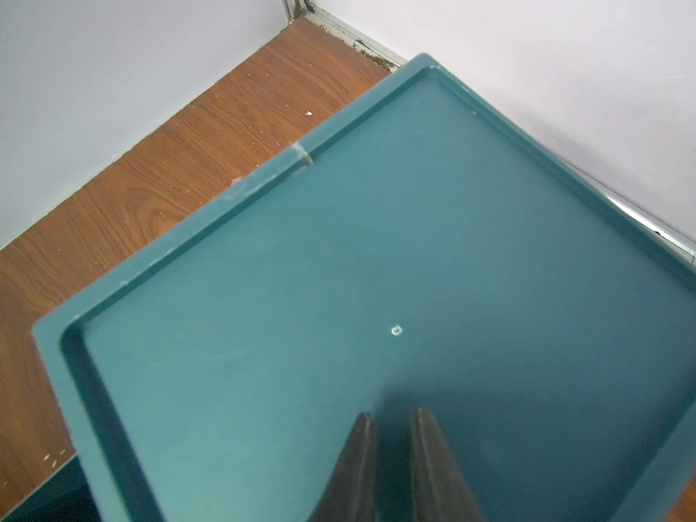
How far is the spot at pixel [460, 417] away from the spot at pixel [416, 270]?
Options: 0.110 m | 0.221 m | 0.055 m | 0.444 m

0.055 m

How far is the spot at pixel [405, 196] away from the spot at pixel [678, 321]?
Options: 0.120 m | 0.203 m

0.120 m

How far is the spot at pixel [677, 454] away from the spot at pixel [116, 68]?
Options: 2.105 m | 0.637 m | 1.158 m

0.637 m

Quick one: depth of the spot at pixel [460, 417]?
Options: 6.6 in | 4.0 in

4.0 in

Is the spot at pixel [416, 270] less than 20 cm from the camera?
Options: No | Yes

Yes

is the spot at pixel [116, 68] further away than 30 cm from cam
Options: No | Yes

Yes

